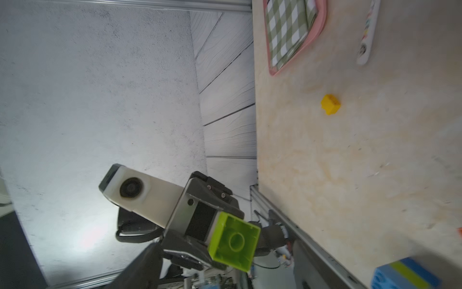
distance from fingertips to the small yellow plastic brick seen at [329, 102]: 12.1 in
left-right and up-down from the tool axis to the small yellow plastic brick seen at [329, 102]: Right: 7.3 in, then up: 1.3 in
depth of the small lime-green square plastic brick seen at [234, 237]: 4.7 in
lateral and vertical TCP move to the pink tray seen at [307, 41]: Right: 6.7 in, then up: 5.3 in
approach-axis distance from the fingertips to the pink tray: 14.0 in
